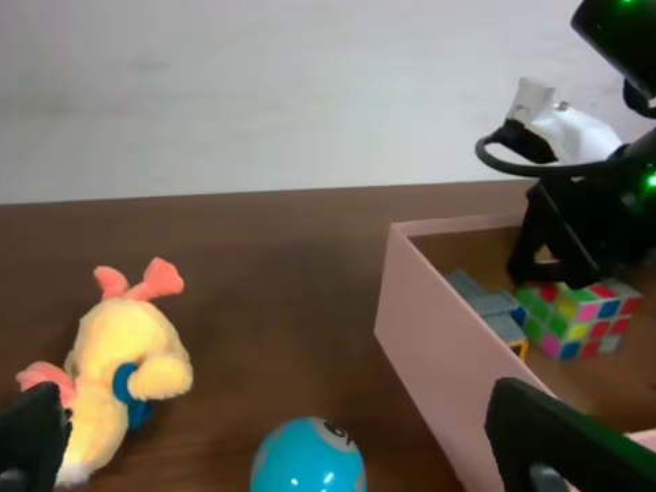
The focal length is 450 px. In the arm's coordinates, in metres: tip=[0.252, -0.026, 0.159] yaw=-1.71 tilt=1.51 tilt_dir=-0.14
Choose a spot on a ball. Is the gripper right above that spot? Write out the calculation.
Ball: at (308, 458)
Where the gripper would land: below the image
Offset right in the image ≈ 0.015 m
Offset up in the image ≈ 0.066 m
Image right, in the arm's axes = (cos(yaw), sin(yaw)) = (cos(-1.71), sin(-1.71)) = (-0.139, -0.990)
Image up, in the arm's axes = (-sin(yaw), cos(yaw)) = (0.990, -0.139)
Move = offset right × image right + offset up × image up = 0.015 × (-0.139, -0.990) + 0.066 × (0.990, -0.139) = (0.063, -0.024) m
New position = tip + move = (0.252, -0.026) + (0.063, -0.024) = (0.315, -0.050) m
Length of the move = √(0.063² + (-0.024)²) = 0.067 m
Lined up (within 0.02 m)? 0.067 ≥ 0.02, so no
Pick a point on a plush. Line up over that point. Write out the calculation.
Plush: at (123, 369)
Where the gripper would land: below the image
Offset right in the image ≈ -0.093 m
Offset up in the image ≈ 0.127 m
Image right, in the arm's axes = (cos(yaw), sin(yaw)) = (cos(-1.71), sin(-1.71)) = (-0.139, -0.990)
Image up, in the arm's axes = (-sin(yaw), cos(yaw)) = (0.990, -0.139)
Move = offset right × image right + offset up × image up = -0.093 × (-0.139, -0.990) + 0.127 × (0.990, -0.139) = (0.139, 0.074) m
New position = tip + move = (0.252, -0.026) + (0.139, 0.074) = (0.391, 0.048) m
Length of the move = √(0.139² + 0.074²) = 0.157 m
Lined up before moving (within 0.02 m)? 0.157 ≥ 0.02, so no
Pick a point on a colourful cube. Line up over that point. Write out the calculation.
Colourful cube: at (581, 315)
Where the gripper would land: below the image
Offset right in the image ≈ 0.218 m
Offset up in the image ≈ 0.189 m
Image right, in the arm's axes = (cos(yaw), sin(yaw)) = (cos(-1.71), sin(-1.71)) = (-0.139, -0.990)
Image up, in the arm's axes = (-sin(yaw), cos(yaw)) = (0.990, -0.139)
Move = offset right × image right + offset up × image up = 0.218 × (-0.139, -0.990) + 0.189 × (0.990, -0.139) = (0.157, -0.242) m
New position = tip + move = (0.252, -0.026) + (0.157, -0.242) = (0.409, -0.268) m
Length of the move = √(0.157² + (-0.242)²) = 0.288 m
Lined up before moving (within 0.02 m)? 0.288 ≥ 0.02, so no
